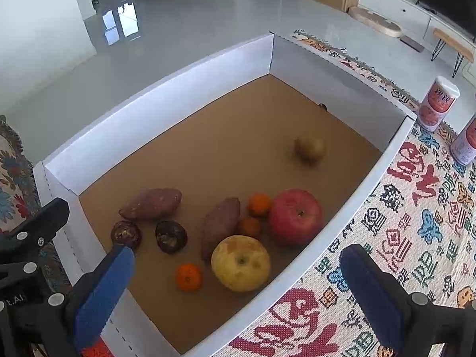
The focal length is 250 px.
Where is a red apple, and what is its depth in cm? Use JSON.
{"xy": [295, 217], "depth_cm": 26.5}
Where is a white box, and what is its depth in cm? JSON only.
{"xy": [169, 93], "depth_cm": 34.5}
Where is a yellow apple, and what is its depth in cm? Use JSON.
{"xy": [241, 263], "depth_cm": 24.1}
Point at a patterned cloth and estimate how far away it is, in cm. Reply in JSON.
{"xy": [428, 260], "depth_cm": 27.9}
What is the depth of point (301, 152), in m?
0.355
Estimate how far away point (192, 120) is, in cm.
41.3
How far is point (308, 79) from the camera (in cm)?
41.7
